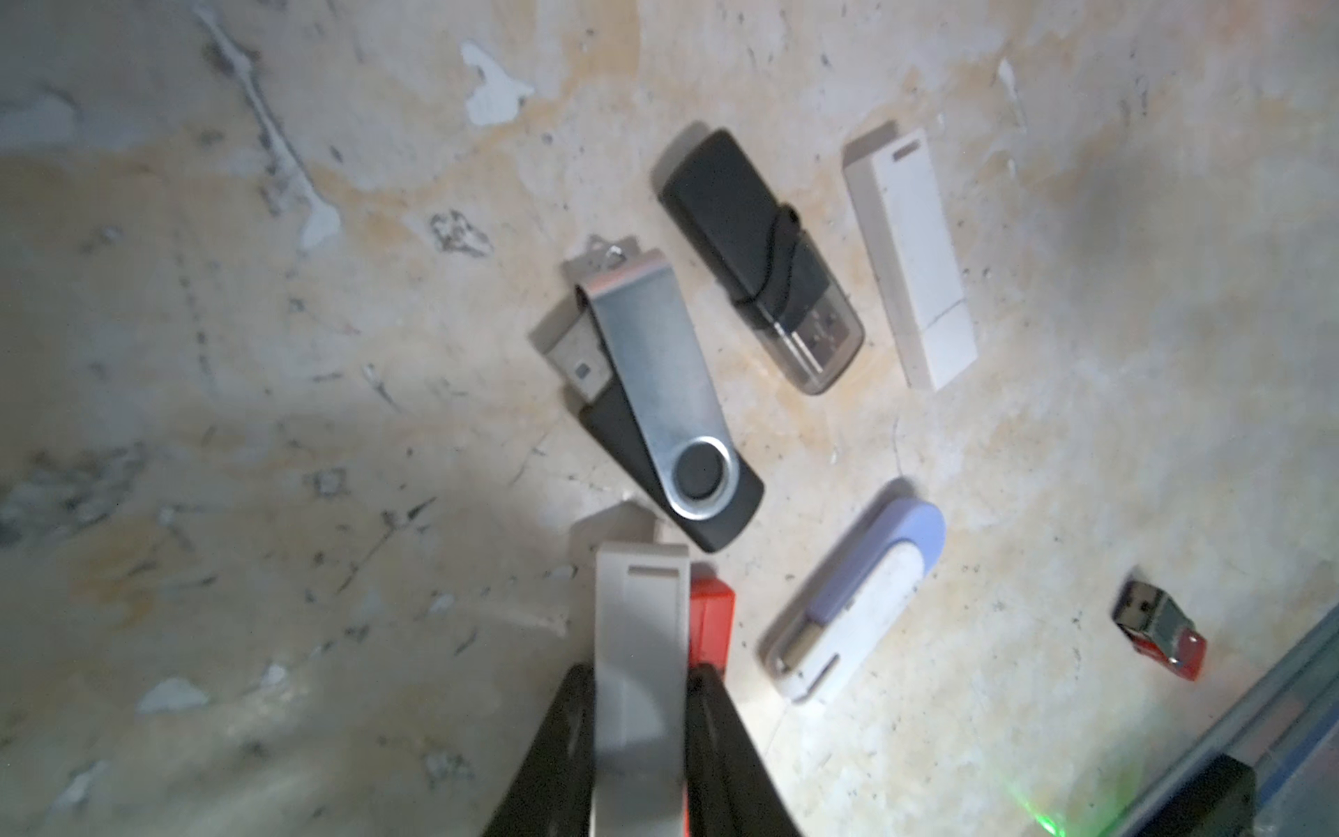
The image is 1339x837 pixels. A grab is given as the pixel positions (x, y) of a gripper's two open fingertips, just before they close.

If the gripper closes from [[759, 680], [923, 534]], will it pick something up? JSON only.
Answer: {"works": false, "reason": "slips"}

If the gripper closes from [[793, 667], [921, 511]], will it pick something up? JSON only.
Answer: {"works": false, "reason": "too_narrow"}

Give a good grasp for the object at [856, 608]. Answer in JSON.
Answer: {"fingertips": [[812, 512], [901, 649]]}

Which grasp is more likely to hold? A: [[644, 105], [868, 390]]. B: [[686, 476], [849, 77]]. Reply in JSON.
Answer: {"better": "A", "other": "blocked"}

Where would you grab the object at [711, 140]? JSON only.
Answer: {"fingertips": [[630, 65], [871, 422]]}

